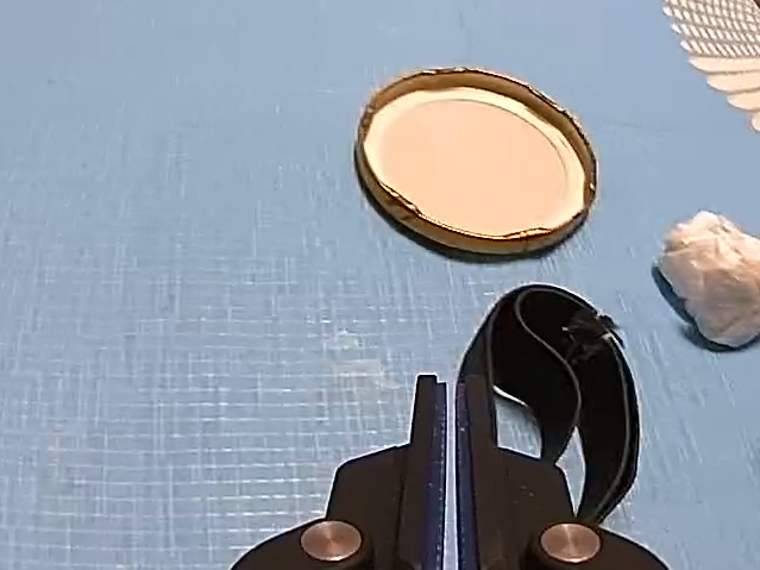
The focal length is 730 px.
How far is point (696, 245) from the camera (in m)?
0.213
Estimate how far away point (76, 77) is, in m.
0.224
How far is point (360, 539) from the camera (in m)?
0.077
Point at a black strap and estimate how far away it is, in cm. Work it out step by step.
Pixel: (542, 349)
Opposite edges: (485, 320), (637, 459)
Size in pixels = sqrt((637 - 485)**2 + (459 - 320)**2) = 206 px
True size ~ 4.9 cm
Distance = focal length * true size / size in pixels = 730 * 4.9 / 206 = 17.4 cm
